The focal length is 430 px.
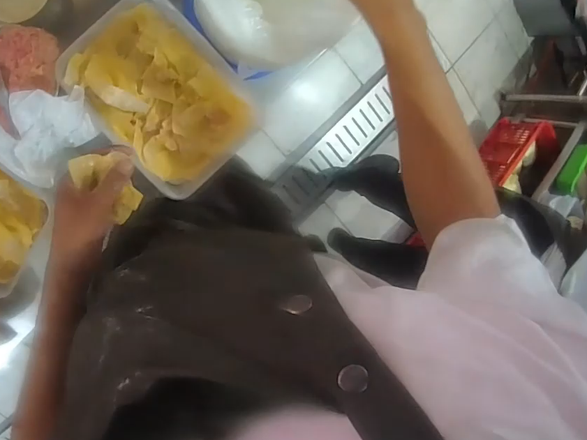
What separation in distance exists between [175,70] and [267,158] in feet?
3.159

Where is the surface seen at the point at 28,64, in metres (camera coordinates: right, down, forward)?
(-0.302, -0.178, 0.402)

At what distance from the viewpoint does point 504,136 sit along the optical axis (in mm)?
1645

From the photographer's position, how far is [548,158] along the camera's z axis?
5.111 ft

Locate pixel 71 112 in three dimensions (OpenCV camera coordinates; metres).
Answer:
(-0.229, -0.111, 0.394)

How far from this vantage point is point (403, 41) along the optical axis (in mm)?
340

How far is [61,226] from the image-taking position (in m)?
0.368

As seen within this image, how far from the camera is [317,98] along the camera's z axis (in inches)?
62.89

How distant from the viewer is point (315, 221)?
1.824 m

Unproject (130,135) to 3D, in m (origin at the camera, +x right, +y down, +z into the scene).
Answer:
(-0.206, -0.106, 0.510)

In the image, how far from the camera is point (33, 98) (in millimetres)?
398

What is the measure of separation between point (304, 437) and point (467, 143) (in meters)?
0.305

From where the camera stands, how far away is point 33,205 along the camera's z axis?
0.502 m

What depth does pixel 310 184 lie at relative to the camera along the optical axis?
168.0 centimetres
